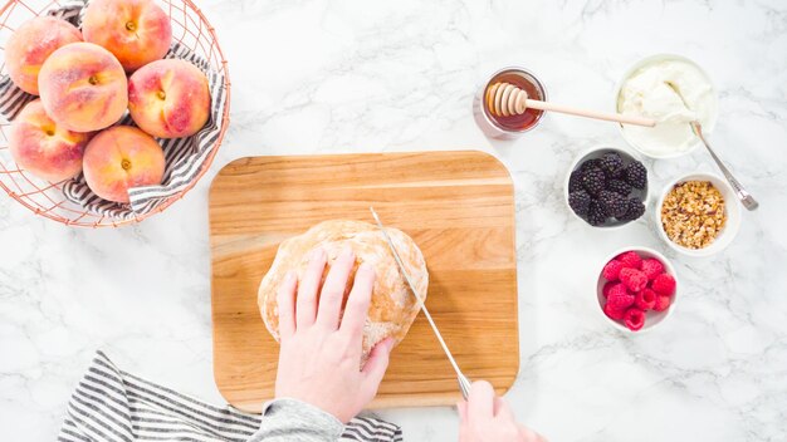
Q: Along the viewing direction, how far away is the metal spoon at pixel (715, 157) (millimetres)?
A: Around 937mm.
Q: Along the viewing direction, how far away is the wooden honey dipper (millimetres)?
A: Around 910mm.
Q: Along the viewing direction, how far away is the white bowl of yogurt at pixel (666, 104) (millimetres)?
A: Around 927mm.
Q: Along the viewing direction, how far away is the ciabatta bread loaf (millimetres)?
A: Around 885mm.
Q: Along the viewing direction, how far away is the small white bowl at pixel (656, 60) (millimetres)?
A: Around 945mm.
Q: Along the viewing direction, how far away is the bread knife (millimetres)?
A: Around 890mm.
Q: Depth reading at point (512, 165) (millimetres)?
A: 981mm.
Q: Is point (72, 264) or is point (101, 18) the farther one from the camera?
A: Point (72, 264) is the more distant one.
